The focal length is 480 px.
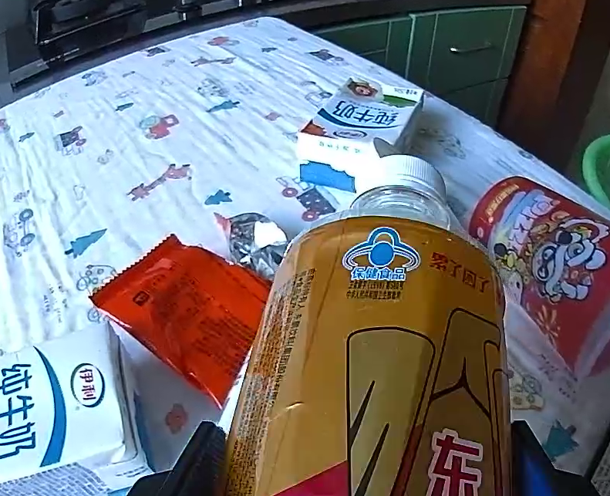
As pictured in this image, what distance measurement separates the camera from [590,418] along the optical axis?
7.86 inches

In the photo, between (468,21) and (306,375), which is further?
(468,21)

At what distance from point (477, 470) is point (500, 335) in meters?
0.04

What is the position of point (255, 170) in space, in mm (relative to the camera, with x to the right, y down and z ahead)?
(-37, -57, 347)

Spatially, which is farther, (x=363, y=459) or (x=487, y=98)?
(x=487, y=98)

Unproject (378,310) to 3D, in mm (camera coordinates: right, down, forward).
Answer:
(15, 12, 94)

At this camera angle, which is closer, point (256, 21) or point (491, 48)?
point (256, 21)

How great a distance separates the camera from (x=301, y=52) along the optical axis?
0.52 meters

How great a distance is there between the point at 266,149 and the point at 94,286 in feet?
0.56

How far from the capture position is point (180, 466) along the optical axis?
0.292ft

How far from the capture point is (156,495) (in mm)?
80

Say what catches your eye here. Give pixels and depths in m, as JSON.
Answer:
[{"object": "patterned tablecloth", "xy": [52, 177], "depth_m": 0.359}, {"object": "orange wrapper", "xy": [183, 309], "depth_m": 0.228}]

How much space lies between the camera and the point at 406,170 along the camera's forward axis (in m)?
0.14

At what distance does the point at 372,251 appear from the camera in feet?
0.34

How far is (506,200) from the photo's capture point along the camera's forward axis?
242 mm

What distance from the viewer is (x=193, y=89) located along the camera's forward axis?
1.483 feet

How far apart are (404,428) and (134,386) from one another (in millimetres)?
170

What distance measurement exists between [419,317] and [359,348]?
1.4cm
